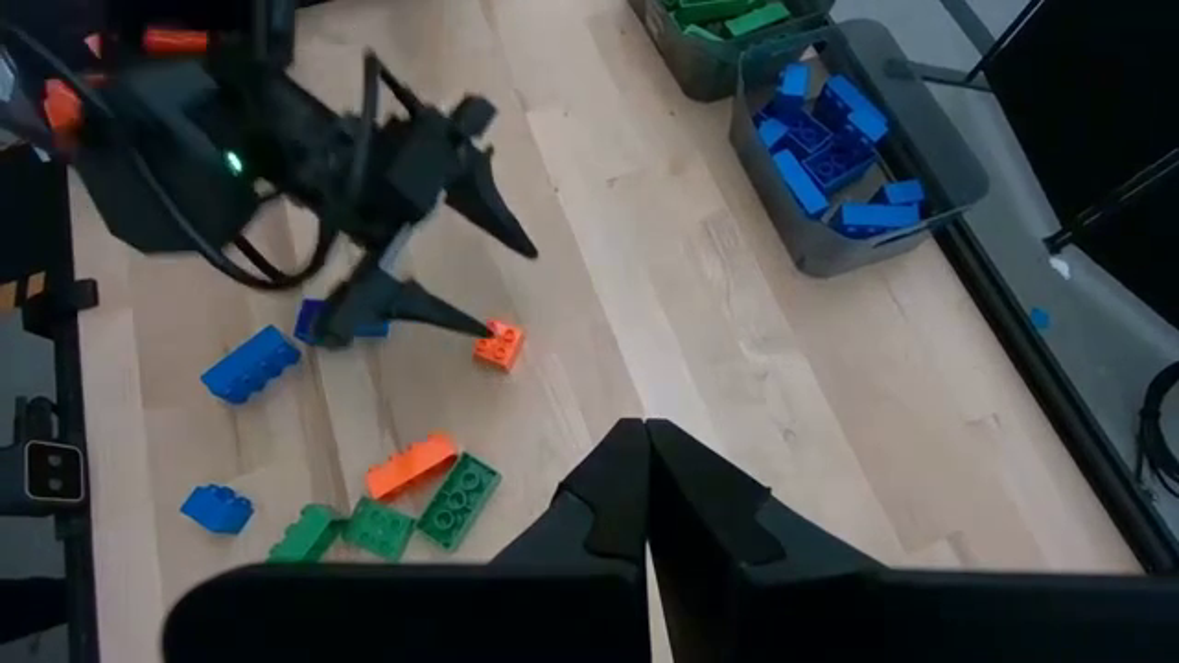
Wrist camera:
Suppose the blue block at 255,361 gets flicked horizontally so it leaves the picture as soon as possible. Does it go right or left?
left

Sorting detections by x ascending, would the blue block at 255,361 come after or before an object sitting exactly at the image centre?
before

